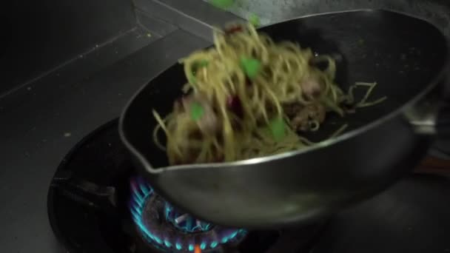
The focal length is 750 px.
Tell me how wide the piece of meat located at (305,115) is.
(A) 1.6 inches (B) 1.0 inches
B
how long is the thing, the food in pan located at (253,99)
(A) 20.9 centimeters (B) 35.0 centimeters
A
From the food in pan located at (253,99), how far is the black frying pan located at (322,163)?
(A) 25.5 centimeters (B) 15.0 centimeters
B
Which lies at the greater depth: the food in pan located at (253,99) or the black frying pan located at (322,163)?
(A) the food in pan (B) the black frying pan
A
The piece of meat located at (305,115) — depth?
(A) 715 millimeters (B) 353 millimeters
A
